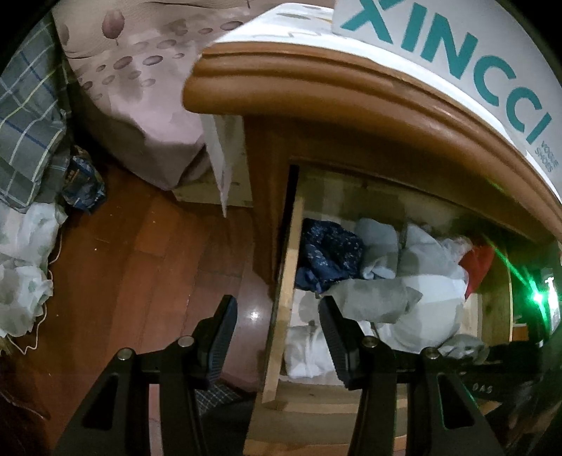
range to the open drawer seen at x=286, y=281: 19.5 cm
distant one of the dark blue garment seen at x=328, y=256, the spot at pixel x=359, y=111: the dark blue garment seen at x=328, y=256
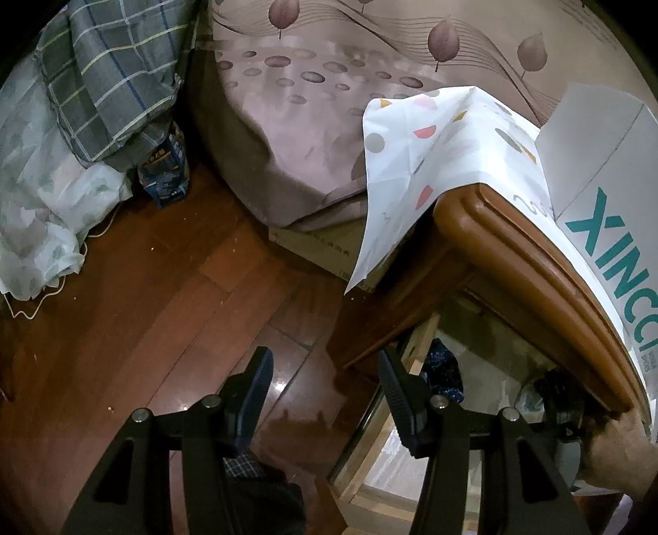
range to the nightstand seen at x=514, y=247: 9.6 cm
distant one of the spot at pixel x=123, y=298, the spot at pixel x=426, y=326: the spot at pixel x=123, y=298
